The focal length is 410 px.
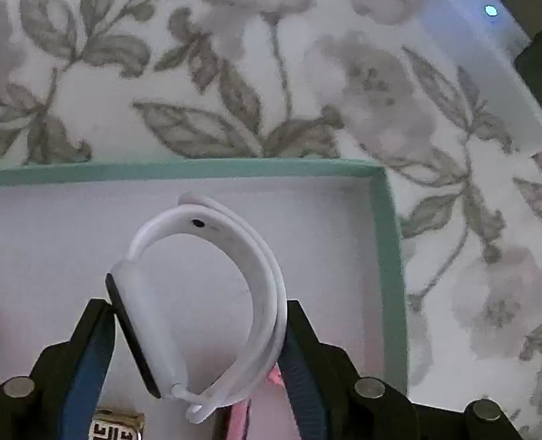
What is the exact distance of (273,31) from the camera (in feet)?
0.641

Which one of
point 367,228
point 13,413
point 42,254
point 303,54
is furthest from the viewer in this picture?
point 303,54

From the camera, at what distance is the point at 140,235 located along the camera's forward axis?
110 millimetres

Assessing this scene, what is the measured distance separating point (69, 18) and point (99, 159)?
0.079 m

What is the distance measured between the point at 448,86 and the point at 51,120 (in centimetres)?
21.2

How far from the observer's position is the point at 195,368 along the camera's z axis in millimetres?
156

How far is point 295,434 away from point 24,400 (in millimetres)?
123

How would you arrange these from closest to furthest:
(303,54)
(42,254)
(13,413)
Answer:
1. (13,413)
2. (42,254)
3. (303,54)

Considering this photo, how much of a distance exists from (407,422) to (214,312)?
0.340ft

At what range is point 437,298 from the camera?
0.187m

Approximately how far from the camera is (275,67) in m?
0.192

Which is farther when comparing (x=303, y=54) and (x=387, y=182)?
(x=303, y=54)

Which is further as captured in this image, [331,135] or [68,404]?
[331,135]

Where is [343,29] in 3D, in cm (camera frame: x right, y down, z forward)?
(4.3, -10.2, 20.6)

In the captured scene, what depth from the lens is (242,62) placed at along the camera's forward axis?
188mm

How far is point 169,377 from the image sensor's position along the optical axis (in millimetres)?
95

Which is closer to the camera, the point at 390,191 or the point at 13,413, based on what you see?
the point at 13,413

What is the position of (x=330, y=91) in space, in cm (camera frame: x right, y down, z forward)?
(3.1, -6.2, 19.5)

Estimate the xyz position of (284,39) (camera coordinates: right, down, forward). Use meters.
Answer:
(0.010, -0.091, 0.196)

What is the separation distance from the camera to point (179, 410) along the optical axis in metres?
0.151

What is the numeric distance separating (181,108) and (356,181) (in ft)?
0.279

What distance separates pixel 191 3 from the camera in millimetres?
186

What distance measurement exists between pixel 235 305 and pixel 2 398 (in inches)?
4.21
